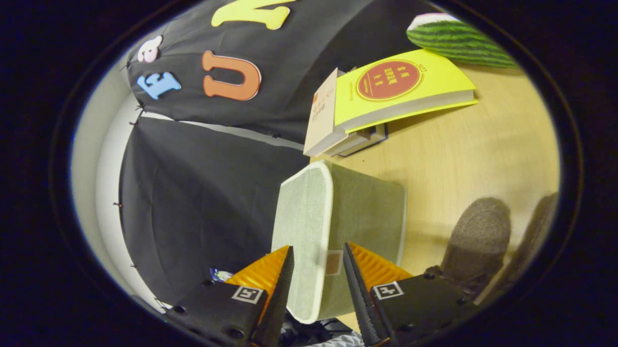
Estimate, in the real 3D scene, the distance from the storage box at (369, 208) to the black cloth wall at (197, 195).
1083 mm.
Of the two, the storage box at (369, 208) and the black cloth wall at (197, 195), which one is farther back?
The black cloth wall.
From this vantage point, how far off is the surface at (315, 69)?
478 mm.
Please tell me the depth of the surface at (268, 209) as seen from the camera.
1026 mm.
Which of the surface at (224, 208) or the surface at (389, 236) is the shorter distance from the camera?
The surface at (389, 236).
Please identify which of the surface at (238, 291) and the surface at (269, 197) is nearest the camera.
The surface at (238, 291).
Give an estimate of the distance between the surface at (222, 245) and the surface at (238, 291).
1156 mm.
